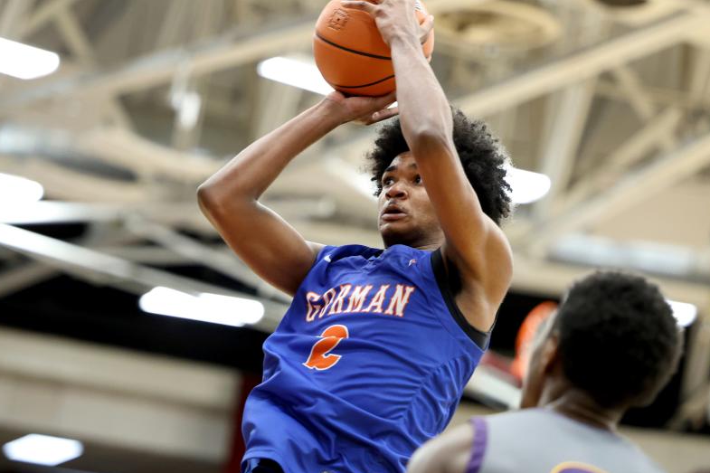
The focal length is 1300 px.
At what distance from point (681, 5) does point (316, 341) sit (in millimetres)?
7015

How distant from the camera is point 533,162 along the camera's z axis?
13.7m

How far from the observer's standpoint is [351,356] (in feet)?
10.1

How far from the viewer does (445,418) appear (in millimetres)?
3179

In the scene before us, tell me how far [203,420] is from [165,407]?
564 mm

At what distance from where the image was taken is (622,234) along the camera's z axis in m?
13.0

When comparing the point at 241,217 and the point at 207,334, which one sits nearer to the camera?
the point at 241,217

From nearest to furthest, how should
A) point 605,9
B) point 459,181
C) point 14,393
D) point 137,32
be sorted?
point 459,181, point 605,9, point 137,32, point 14,393

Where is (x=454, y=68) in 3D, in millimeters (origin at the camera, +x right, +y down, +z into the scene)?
(993, -1678, 13009)

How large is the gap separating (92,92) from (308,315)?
719 centimetres

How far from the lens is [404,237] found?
3.36m

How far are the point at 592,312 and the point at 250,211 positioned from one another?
1258 mm

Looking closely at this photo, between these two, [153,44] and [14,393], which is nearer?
[153,44]

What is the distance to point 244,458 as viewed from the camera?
3007 millimetres

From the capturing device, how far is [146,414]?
58.0 ft

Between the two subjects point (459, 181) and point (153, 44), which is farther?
point (153, 44)

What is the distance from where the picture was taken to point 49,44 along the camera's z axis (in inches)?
508

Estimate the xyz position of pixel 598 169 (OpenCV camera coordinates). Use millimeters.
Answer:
(2522, -694, 13494)

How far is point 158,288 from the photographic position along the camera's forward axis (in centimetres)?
1507

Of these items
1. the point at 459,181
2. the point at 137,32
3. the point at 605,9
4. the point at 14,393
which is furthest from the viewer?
the point at 14,393

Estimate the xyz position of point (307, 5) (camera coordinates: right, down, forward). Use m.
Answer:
(-0.38, -1.84, 10.43)

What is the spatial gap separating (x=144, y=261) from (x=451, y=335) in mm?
13186

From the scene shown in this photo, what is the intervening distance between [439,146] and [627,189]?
8625 mm
